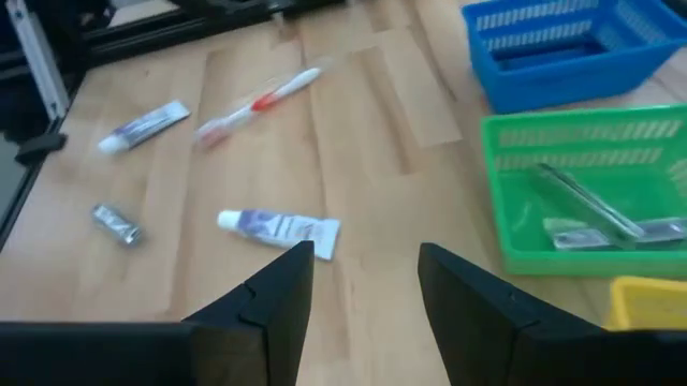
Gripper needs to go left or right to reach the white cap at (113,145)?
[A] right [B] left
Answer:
B
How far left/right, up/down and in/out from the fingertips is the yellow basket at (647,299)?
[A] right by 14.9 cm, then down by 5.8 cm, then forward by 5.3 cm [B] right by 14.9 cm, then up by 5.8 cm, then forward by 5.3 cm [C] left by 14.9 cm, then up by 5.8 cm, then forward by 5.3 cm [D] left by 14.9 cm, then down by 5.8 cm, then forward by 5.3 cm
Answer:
A
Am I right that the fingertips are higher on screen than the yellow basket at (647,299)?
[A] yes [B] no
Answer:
A
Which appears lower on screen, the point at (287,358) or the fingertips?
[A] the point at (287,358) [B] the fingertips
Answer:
A
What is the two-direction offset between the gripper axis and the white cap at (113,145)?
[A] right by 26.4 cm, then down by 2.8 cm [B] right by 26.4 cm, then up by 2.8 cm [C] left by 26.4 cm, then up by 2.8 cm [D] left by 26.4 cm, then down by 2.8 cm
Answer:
D
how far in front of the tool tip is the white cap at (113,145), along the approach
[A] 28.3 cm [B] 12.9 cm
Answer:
A
